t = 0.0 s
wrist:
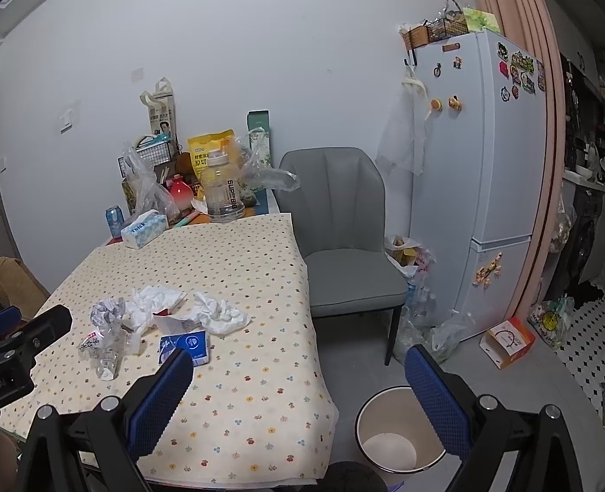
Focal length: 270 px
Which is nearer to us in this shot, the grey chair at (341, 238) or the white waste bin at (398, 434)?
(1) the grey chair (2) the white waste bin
(2)
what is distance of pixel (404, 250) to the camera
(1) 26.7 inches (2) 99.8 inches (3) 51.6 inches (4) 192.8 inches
(3)
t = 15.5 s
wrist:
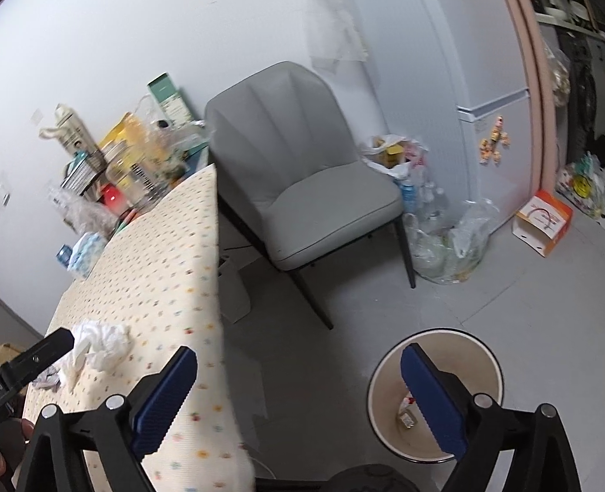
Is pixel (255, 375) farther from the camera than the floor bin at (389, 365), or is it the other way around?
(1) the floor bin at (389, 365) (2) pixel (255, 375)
(2)
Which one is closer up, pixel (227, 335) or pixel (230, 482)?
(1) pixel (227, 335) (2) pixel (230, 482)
(2)
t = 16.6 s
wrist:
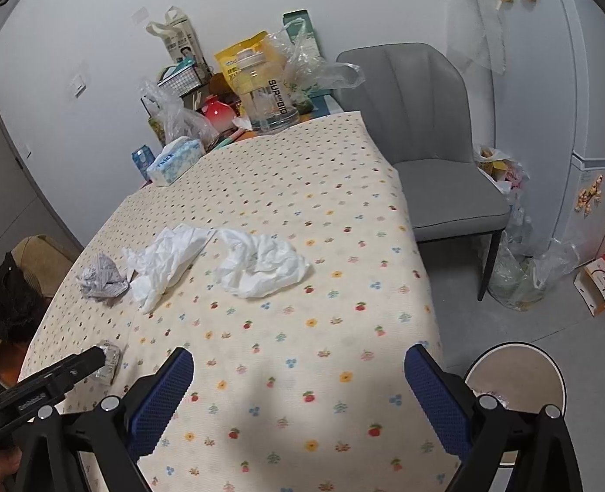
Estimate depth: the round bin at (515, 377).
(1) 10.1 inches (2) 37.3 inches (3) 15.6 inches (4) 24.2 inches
(3)
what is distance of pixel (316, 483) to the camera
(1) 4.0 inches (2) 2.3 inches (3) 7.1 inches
(1)
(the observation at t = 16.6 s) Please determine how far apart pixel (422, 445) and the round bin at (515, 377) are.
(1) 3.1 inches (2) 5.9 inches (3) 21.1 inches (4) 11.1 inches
(3)
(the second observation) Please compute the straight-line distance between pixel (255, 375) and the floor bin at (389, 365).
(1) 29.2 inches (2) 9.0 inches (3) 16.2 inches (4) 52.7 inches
(1)
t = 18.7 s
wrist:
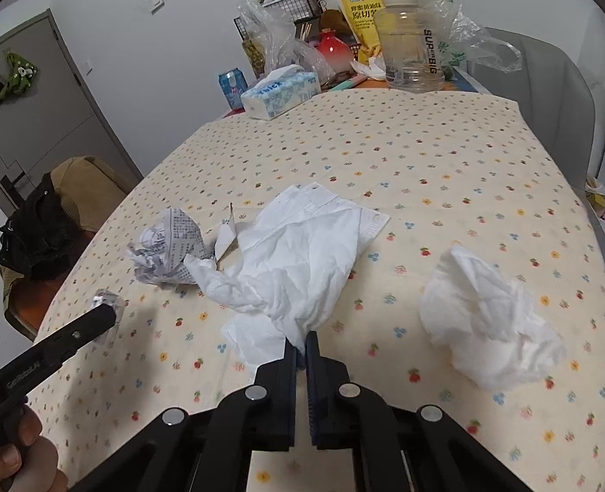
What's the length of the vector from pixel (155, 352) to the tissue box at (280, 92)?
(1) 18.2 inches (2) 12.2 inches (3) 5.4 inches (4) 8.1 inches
(1)
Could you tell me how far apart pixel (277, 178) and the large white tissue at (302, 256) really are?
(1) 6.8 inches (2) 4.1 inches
(1)
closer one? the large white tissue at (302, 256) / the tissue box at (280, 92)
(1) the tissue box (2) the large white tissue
(2)
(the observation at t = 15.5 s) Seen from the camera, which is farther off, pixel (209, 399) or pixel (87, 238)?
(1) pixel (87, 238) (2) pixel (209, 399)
(1)
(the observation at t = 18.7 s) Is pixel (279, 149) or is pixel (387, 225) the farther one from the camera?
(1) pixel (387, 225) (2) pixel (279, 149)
(2)
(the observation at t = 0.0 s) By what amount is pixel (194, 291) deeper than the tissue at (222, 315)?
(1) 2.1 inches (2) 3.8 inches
(2)
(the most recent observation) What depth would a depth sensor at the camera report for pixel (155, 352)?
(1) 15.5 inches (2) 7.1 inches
(2)
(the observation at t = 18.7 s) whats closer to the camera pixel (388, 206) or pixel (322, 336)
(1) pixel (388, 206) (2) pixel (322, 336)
(2)
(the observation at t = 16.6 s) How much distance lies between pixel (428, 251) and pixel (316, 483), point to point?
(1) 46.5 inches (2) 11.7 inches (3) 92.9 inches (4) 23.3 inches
(1)
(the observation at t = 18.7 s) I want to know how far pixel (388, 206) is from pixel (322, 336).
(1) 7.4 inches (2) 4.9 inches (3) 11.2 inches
(2)
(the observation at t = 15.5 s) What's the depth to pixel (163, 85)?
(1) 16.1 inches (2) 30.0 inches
(2)
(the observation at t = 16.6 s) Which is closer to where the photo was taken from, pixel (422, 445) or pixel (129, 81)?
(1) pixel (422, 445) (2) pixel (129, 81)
(1)
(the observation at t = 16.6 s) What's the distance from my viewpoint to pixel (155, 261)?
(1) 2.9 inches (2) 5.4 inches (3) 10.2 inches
(3)
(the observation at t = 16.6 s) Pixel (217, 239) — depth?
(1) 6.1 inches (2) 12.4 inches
(2)
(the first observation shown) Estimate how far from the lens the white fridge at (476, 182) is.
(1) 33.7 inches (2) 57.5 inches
(1)
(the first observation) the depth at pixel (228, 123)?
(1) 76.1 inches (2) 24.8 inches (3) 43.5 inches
(3)
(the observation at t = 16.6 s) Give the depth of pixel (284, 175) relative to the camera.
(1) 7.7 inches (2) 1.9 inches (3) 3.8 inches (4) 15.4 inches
(4)
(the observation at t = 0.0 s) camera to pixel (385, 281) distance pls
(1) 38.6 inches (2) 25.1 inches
(1)
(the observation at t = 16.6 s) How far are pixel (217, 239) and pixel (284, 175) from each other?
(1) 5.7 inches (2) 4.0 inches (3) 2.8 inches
(1)
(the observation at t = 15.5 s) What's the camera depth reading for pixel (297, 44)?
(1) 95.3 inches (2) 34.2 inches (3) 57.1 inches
(2)
